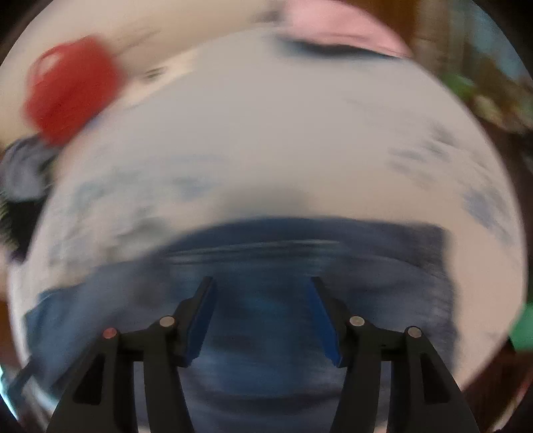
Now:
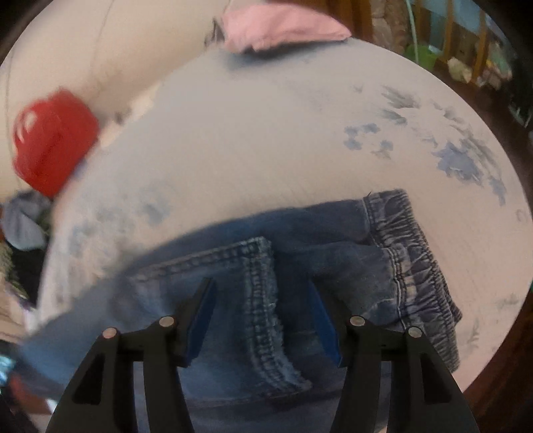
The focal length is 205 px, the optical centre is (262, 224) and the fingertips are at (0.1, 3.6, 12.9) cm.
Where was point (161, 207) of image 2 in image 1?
[196, 183]
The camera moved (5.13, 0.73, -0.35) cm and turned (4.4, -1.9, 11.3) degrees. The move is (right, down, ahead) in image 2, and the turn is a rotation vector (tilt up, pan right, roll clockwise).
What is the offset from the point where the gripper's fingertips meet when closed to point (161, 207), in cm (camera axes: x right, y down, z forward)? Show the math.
Match in image 1: (196, 183)
Lens distortion: too large to triangulate
Depth ~ 23.8 cm
Right of the camera ~ -12.9 cm
Down from the camera ~ -2.2 cm
Offset = (right, down, depth) - fingertips = (-12.9, -2.2, 23.8) - (0.1, 3.6, 12.9) = (-13.0, -5.8, 10.9) cm
Is that point where the fingertips would close? no
